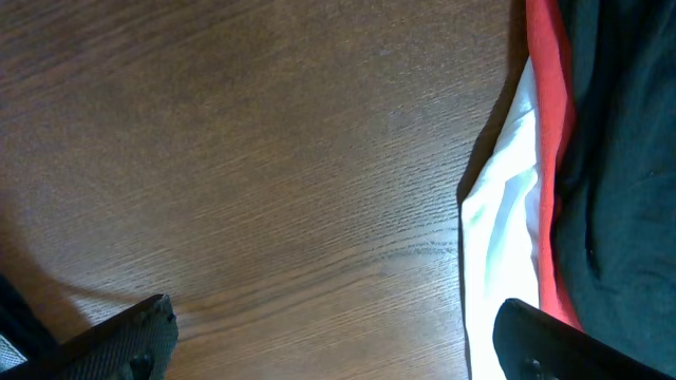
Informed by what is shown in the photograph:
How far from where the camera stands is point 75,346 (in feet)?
0.207

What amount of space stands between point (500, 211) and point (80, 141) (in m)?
0.254

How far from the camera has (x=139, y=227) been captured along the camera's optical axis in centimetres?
21.2

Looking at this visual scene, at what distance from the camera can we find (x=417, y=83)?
0.632 feet

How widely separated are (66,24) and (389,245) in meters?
0.219

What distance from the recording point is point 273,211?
8.36 inches

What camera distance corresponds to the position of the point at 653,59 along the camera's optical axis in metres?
0.161

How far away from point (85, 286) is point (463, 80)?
270mm

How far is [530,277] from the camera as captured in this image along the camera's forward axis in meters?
0.228

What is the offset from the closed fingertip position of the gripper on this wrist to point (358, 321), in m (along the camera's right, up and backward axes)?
(0.017, -0.058, -0.145)

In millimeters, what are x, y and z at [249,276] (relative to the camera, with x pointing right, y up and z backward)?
(-56, -58, -226)

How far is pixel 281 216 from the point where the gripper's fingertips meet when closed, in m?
0.125

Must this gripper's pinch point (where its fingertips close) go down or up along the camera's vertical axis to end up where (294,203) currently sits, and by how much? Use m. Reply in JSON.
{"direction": "up", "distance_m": 0.026}

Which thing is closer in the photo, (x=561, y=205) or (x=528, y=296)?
(x=561, y=205)

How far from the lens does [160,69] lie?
18.5 centimetres

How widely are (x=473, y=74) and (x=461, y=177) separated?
2.39 inches

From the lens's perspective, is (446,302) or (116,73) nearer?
(116,73)

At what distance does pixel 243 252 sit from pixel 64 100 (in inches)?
5.23

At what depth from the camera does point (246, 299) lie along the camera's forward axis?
9.09 inches

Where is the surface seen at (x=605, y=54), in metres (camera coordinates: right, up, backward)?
(0.136, 0.067, -0.170)

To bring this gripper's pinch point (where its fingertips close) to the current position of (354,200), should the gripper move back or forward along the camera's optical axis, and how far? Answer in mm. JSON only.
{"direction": "forward", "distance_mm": 117}

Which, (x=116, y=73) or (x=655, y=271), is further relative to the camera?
(x=655, y=271)

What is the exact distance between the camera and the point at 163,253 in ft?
0.716

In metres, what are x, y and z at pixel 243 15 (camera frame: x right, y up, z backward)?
(-0.048, 0.091, -0.178)

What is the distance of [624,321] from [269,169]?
0.251 meters
